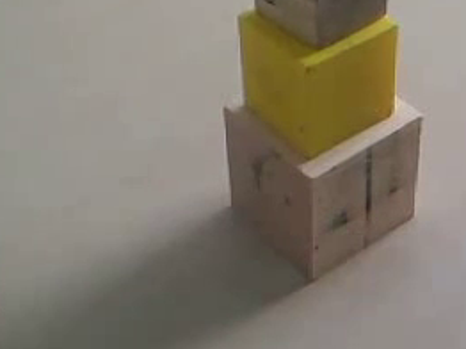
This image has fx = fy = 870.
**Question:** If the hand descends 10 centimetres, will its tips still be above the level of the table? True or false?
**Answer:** True

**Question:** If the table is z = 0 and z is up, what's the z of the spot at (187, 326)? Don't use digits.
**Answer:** Zero centimetres

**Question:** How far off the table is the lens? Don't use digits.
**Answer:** Thirty-eight centimetres

